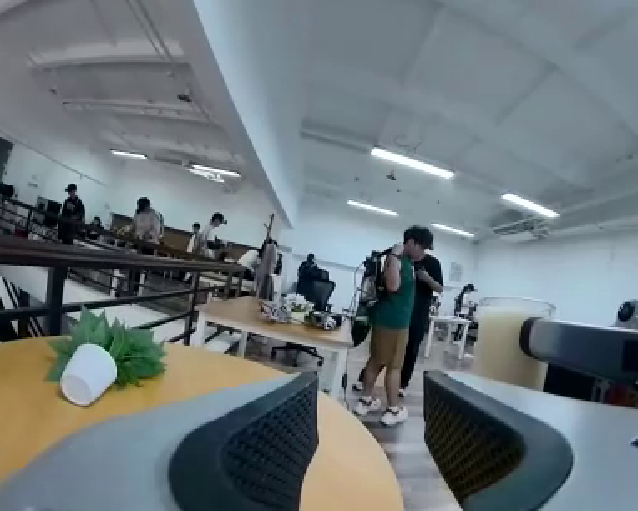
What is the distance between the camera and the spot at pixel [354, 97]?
Roughly 3.225 m from the viewpoint.
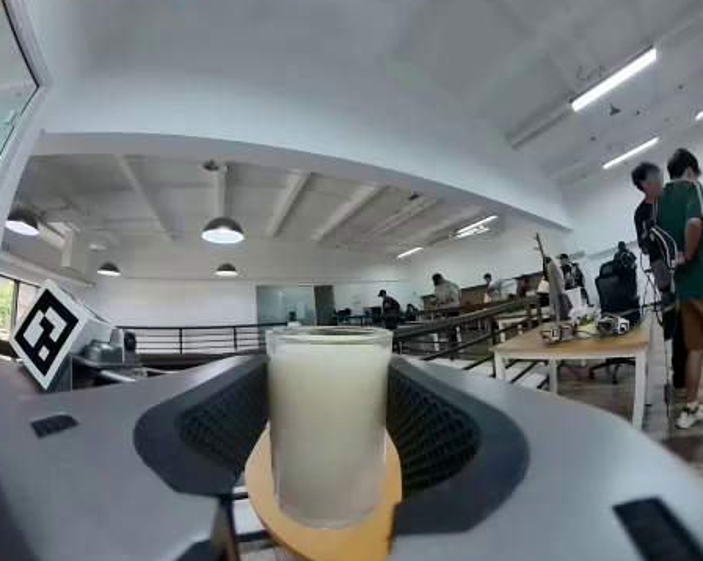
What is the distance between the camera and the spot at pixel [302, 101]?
Roughly 1.386 m from the viewpoint.
